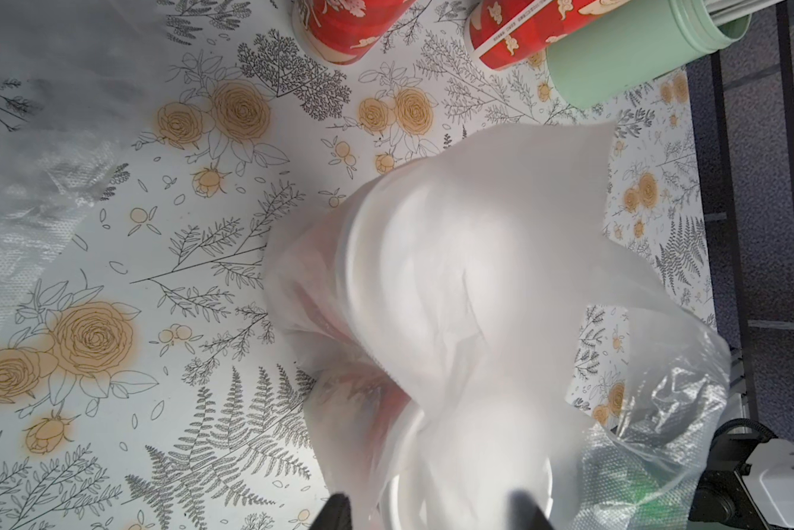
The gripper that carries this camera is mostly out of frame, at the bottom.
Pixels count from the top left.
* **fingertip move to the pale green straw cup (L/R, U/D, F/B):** 21.0 centimetres right / 11.3 centimetres up / 35.1 centimetres forward
